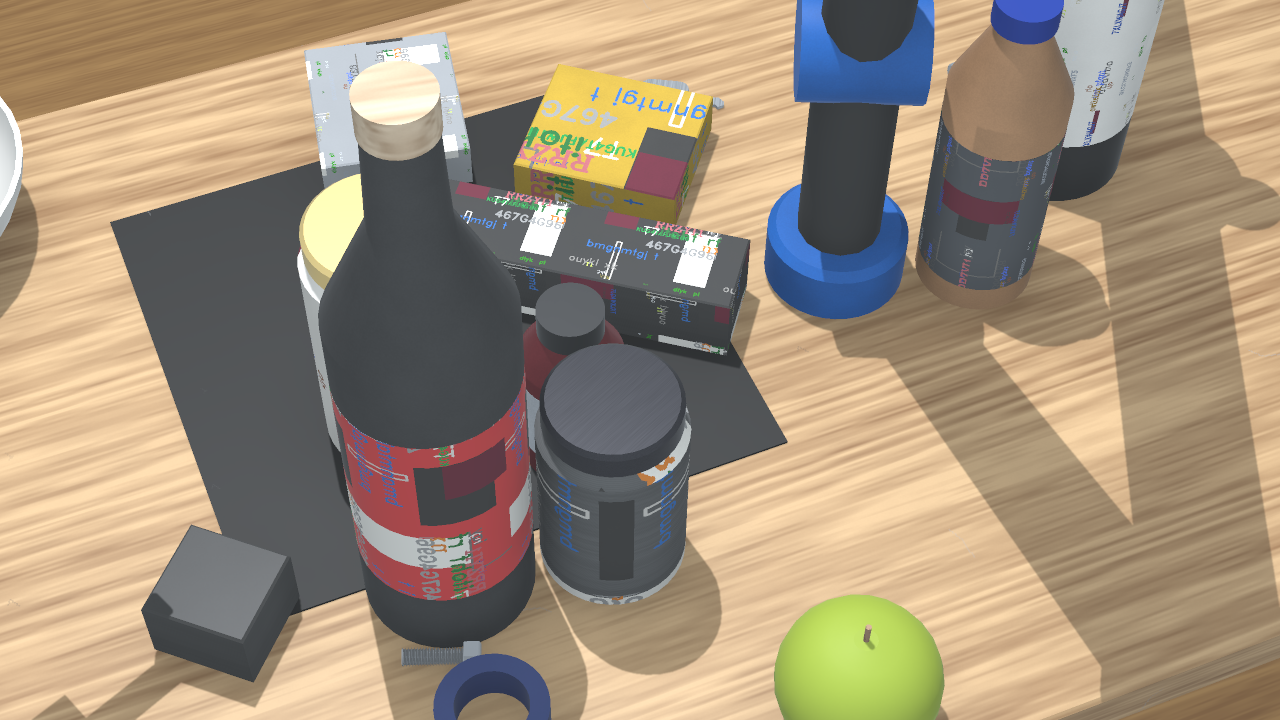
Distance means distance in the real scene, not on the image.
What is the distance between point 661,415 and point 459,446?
0.094 m

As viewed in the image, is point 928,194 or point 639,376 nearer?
point 639,376

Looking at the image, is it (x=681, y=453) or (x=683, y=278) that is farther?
(x=683, y=278)

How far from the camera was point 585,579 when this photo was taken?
0.900 metres

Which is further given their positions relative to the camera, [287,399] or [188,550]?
[287,399]

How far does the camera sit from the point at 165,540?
93.9 centimetres

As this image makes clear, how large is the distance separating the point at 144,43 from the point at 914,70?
164.9cm

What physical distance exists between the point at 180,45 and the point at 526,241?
1.487 metres

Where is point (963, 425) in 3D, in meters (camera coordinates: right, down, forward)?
(0.152, 0.031, 0.983)

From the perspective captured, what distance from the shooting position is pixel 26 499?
0.952 meters

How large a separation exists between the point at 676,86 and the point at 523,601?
12.98 inches

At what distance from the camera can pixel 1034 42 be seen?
90.3 centimetres

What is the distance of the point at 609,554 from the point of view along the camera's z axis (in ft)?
2.888

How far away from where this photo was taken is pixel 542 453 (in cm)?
85.4

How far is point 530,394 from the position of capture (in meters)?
0.917

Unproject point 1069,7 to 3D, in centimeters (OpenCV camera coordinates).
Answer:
(19.9, -16.4, 96.8)

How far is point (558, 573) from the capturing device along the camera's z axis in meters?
0.911
